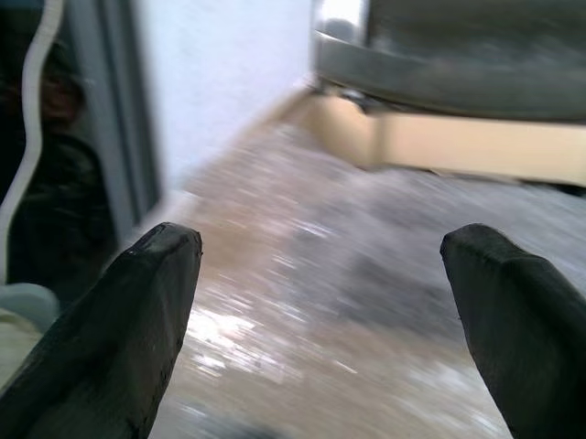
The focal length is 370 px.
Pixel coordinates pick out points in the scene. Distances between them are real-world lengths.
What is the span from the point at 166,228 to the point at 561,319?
0.086 meters

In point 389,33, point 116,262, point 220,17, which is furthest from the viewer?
point 220,17

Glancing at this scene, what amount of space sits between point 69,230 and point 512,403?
41.63 inches

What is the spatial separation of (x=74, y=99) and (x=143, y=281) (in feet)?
2.756

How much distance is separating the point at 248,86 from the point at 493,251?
0.644 meters

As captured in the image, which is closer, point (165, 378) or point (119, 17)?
point (165, 378)

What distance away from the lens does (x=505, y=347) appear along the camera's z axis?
2.93 inches

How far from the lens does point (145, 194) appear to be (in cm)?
81.9

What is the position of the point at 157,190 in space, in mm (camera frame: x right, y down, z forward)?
(-289, -47, 808)

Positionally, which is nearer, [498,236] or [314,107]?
[498,236]

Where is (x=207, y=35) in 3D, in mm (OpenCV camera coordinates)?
(-146, -307, 646)

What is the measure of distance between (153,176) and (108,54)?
0.243 m

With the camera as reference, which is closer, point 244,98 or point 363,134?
point 363,134

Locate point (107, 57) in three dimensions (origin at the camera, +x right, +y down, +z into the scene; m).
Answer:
(-0.345, -0.291, 0.700)

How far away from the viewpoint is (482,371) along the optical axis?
8.3cm

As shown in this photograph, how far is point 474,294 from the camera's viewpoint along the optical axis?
86 millimetres

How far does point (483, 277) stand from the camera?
8.2cm

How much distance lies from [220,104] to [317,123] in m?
0.291

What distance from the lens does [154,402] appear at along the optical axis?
0.246ft

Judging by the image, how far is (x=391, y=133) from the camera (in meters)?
0.460

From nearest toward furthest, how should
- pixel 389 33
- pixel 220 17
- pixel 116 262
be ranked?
1. pixel 116 262
2. pixel 389 33
3. pixel 220 17

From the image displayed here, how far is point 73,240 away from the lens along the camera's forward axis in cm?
95.0

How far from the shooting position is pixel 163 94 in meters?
0.713
